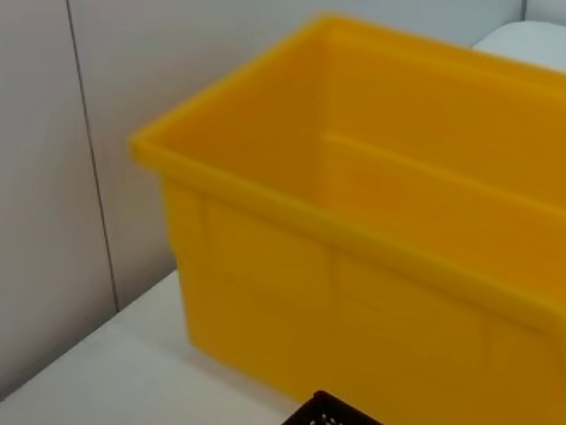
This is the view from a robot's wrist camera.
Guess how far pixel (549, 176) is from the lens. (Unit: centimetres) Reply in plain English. From the viewpoint of this photo, pixel (549, 176) is 45.9 cm away.
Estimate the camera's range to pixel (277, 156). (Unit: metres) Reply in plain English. The z-distance from the camera to pixel (277, 156) is 0.491 m.
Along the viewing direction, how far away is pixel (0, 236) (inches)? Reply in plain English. Pixel (0, 236) appears at a camera distance of 17.6 in.
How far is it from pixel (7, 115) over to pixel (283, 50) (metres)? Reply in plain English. The distance of pixel (7, 115) from pixel (283, 50) is about 0.127 m.
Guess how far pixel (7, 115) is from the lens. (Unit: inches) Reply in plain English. Relative to the camera, pixel (7, 115) sits at a depth of 16.8 in.
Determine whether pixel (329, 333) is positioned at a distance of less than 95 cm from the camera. Yes.
